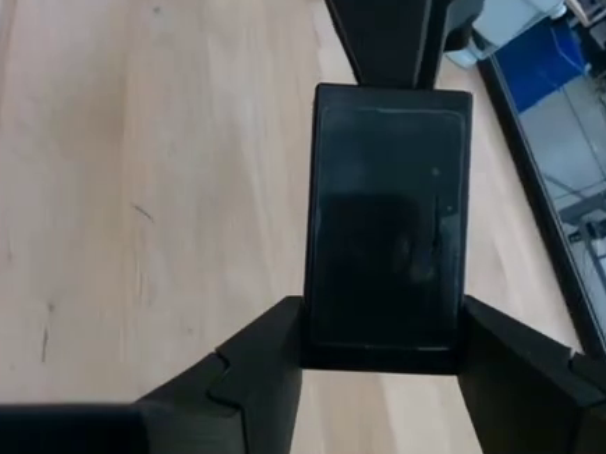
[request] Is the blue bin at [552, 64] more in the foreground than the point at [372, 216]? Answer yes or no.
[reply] no
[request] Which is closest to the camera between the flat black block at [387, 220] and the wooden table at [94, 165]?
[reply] The flat black block is in front.
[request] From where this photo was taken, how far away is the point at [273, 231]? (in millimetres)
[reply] About 248mm from the camera.
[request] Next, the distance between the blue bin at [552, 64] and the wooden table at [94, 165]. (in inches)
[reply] They're about 125.0in apart.
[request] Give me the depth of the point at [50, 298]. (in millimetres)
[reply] Approximately 169mm.
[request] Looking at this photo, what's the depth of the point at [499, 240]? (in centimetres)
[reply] Close to 41.7cm.
